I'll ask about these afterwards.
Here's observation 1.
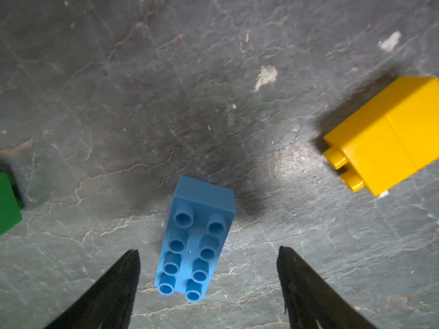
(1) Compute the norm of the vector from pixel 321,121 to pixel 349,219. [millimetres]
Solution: Just about 61 mm.
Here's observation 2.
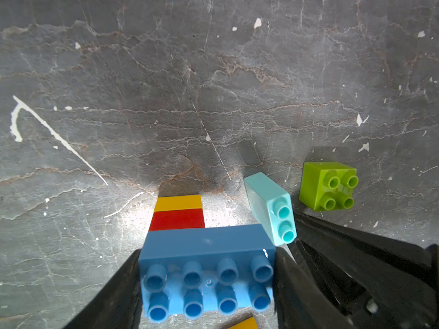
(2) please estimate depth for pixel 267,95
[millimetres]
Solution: 134 mm from the camera.
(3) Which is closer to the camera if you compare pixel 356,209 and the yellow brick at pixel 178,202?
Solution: The yellow brick at pixel 178,202, I think.
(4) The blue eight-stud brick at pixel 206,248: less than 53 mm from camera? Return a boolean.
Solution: false
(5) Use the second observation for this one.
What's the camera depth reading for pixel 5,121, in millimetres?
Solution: I'd say 100 mm.
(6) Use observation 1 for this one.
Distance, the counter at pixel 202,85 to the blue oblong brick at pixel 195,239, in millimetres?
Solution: Just about 72 mm.
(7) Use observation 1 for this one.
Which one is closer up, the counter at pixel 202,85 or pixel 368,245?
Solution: That would be the counter at pixel 202,85.
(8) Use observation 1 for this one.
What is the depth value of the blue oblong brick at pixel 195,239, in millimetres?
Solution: Depth: 96 mm.
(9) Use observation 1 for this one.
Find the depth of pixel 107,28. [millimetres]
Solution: It's roughly 76 mm from the lens.
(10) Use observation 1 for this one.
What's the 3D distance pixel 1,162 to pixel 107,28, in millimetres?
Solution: About 100 mm, straight-line.
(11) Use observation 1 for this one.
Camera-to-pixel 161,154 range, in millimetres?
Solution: Looks like 98 mm.
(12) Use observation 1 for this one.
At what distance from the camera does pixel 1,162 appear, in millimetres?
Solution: Roughly 101 mm from the viewpoint.
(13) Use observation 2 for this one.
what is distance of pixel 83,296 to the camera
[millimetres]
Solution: About 141 mm.
